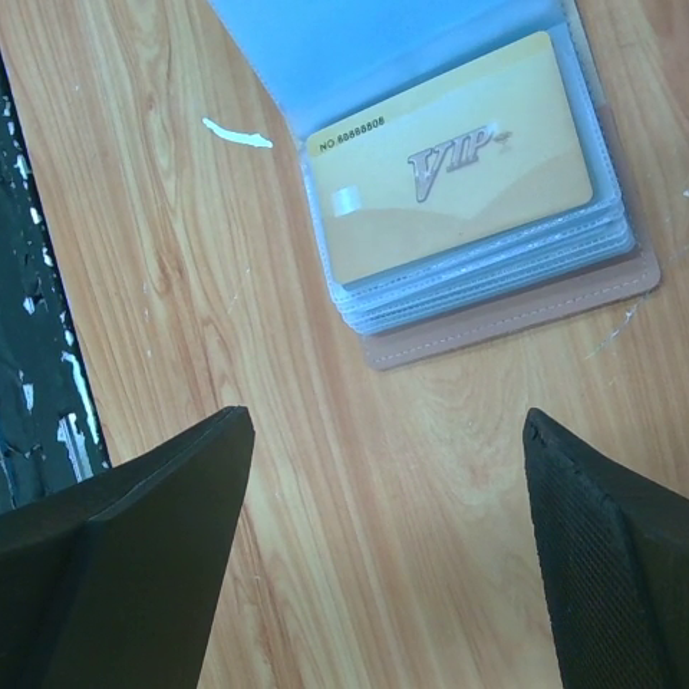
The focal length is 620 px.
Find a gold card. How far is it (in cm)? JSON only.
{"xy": [447, 165], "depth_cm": 19.0}
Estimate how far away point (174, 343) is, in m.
0.261
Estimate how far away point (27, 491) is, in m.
0.304
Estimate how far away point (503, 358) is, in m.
0.210
